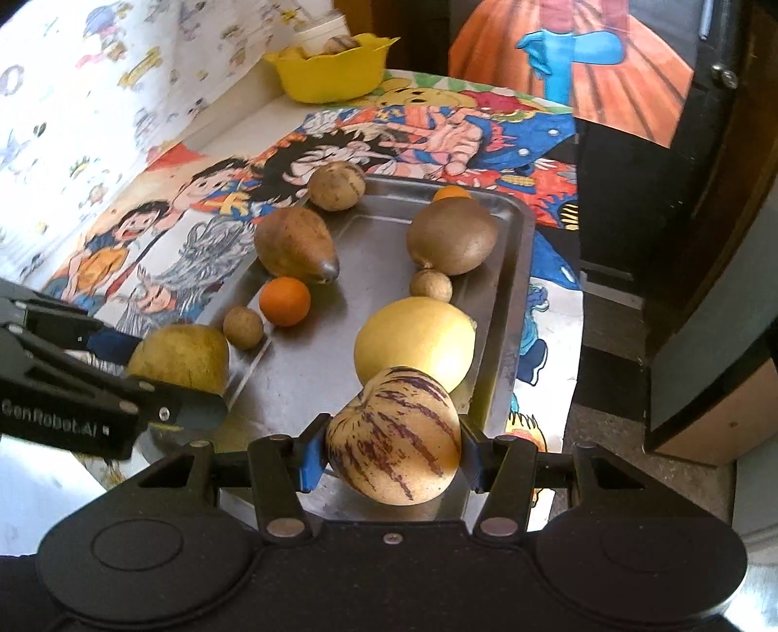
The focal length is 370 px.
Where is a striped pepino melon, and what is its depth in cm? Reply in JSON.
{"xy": [395, 442], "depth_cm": 10.6}
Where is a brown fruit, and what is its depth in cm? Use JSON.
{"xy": [452, 233], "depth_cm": 22.3}
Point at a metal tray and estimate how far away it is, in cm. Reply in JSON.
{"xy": [298, 376], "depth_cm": 21.1}
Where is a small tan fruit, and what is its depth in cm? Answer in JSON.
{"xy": [241, 327], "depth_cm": 21.2}
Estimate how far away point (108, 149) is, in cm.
27.5
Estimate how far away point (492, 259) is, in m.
0.258
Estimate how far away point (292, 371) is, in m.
0.213
